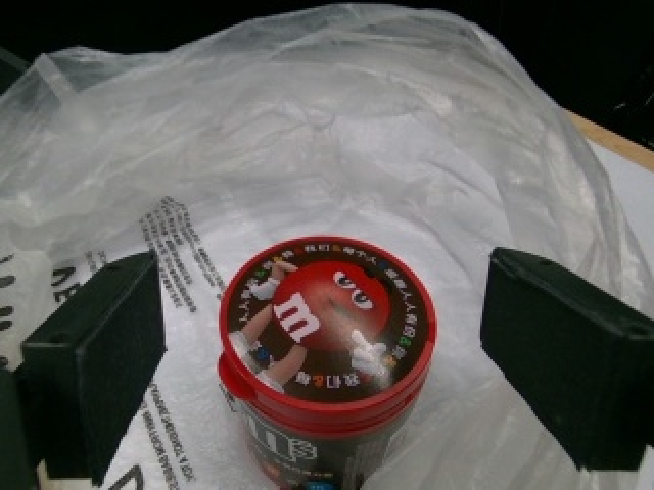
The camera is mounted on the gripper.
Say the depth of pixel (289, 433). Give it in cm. 12.2cm
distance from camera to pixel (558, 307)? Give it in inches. 3.1in
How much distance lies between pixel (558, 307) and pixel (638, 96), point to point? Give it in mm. 1720mm
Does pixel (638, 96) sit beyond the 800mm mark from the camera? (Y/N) Y
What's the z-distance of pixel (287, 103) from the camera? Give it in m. 0.239m
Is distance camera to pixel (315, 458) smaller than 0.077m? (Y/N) N
